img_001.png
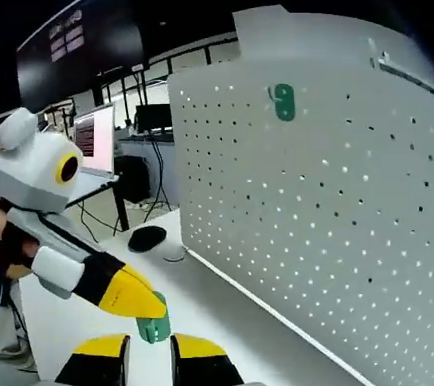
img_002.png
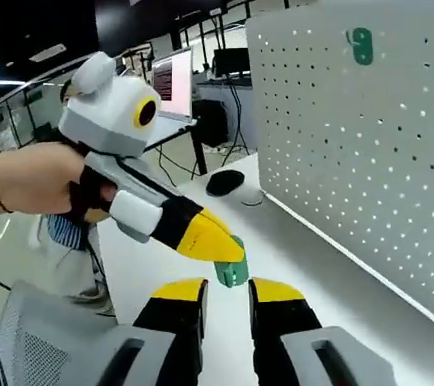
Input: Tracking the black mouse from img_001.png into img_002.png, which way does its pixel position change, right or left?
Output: Right.
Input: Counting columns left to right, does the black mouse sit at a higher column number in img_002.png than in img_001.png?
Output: Yes.
